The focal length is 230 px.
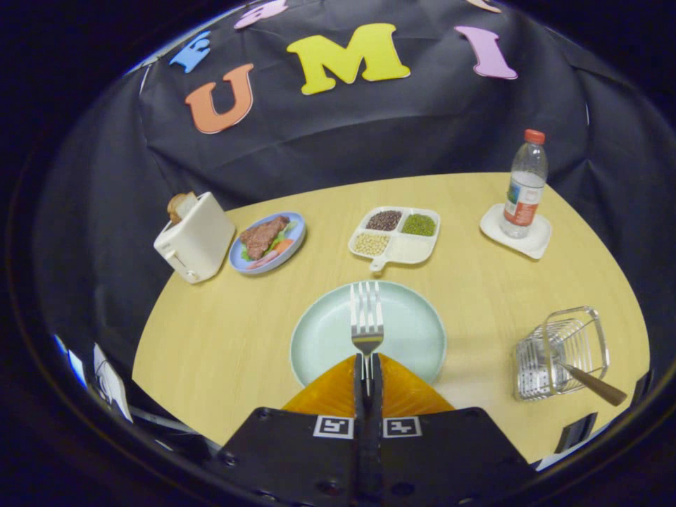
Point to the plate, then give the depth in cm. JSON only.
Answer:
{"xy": [320, 338], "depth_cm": 29.5}

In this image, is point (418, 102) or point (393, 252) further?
point (418, 102)

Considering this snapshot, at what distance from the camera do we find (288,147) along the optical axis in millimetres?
721

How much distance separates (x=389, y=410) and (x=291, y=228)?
1.636 ft

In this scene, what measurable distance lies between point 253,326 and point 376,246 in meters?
0.27

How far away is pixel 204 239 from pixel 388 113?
679mm

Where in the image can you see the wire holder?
[563, 352]

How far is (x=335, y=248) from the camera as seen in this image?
45.5cm

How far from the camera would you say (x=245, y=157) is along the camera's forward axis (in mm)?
746

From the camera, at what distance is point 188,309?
0.43 metres

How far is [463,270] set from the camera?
32.0 centimetres

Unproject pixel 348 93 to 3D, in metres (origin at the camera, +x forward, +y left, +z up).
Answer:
(0.553, -0.001, 0.595)

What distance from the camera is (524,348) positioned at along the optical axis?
174mm

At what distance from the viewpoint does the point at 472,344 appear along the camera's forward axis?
8.85 inches

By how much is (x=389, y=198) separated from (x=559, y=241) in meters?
0.43

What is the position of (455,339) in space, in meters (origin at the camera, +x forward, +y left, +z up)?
(0.239, -0.145, -0.127)

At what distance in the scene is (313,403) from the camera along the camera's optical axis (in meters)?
0.08

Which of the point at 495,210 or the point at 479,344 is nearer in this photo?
the point at 479,344

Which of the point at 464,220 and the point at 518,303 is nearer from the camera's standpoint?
the point at 518,303

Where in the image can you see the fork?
[367,320]
